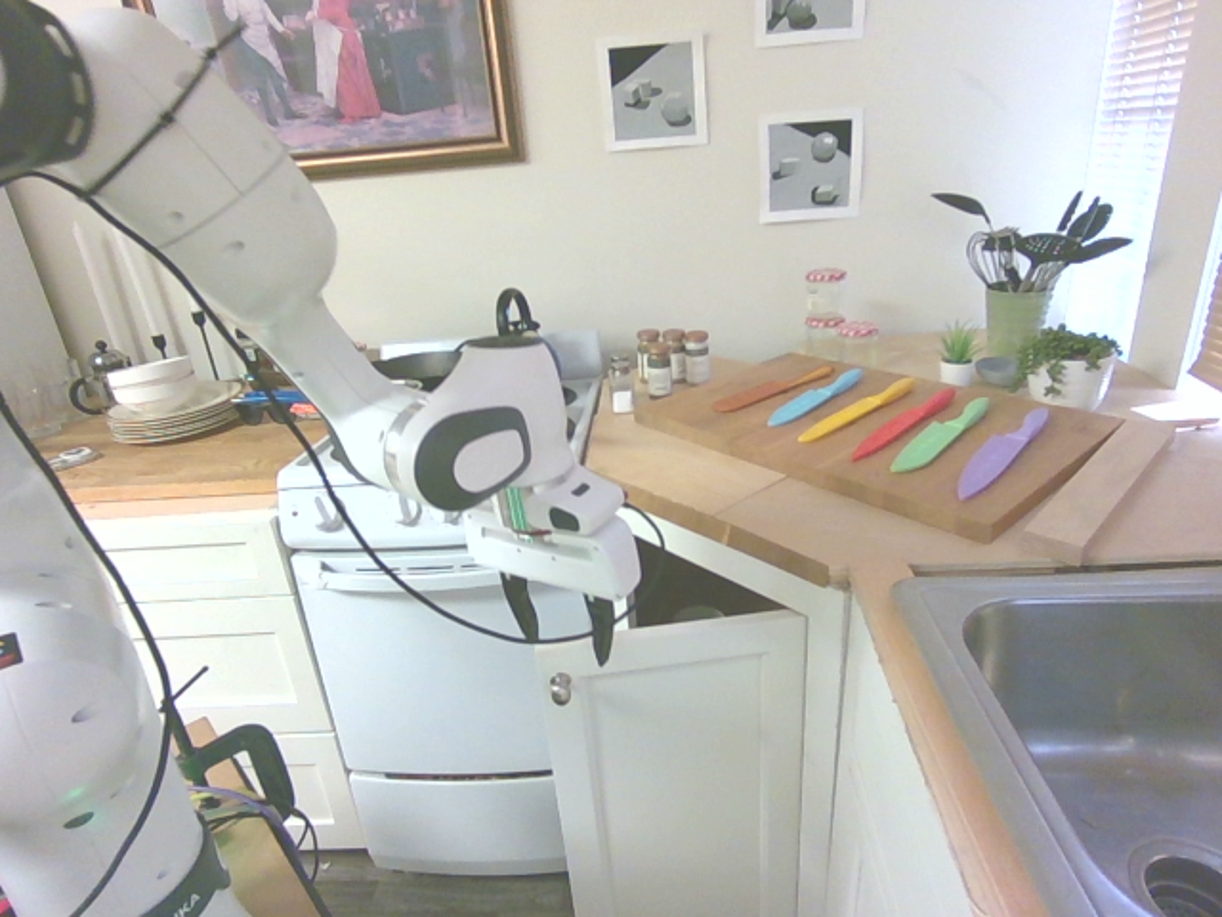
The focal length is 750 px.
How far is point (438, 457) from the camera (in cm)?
60.0
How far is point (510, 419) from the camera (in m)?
0.637
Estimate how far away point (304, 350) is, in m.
0.613
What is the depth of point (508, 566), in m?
0.788
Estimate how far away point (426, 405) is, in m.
0.632
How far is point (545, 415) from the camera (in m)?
0.675
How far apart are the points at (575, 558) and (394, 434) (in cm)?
21.3
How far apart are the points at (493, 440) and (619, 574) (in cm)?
18.1
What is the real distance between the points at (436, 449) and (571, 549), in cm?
18.9
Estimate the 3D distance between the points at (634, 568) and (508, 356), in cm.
23.6
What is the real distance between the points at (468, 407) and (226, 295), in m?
0.202
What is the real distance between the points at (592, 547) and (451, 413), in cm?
18.9
